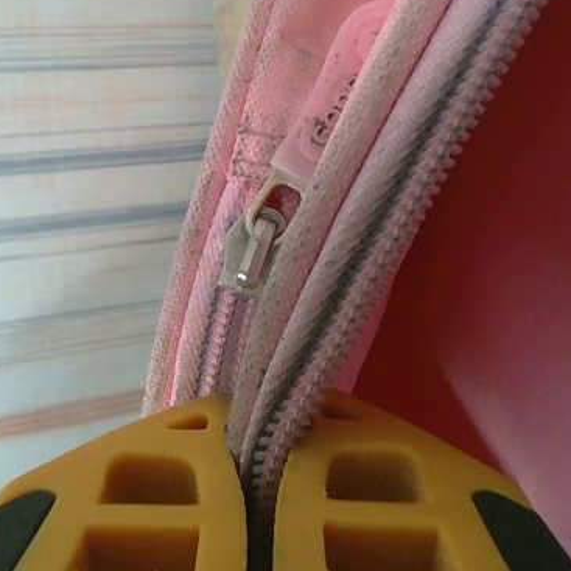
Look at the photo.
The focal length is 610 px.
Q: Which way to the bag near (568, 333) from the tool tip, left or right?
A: right
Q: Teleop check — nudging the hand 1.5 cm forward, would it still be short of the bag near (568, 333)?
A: Yes.
